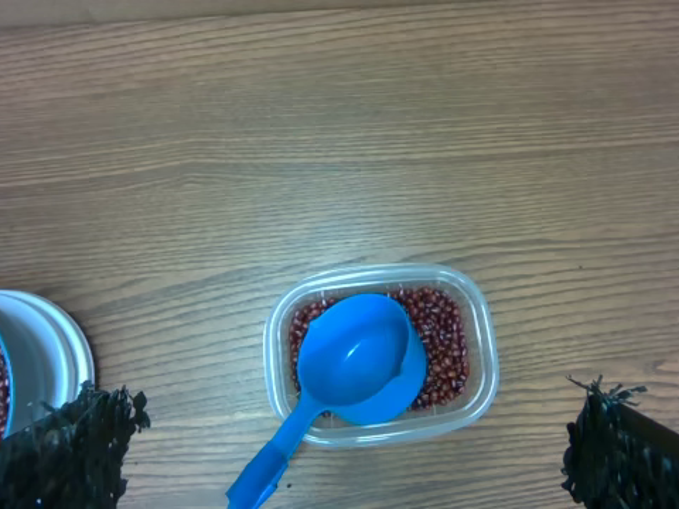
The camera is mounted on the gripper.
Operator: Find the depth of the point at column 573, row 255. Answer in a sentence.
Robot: As far as I can tell, the point at column 573, row 255 is 40.6 cm from the camera.
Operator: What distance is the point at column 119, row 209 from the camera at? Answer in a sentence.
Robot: Along the camera's viewing axis, the point at column 119, row 209 is 41.0 cm out.
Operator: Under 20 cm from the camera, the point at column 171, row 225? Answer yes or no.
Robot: no
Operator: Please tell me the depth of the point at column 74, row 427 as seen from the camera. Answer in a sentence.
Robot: The point at column 74, row 427 lies at roughly 7.9 cm from the camera.
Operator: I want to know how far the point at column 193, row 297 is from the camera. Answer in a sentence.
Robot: The depth of the point at column 193, row 297 is 39.5 cm.
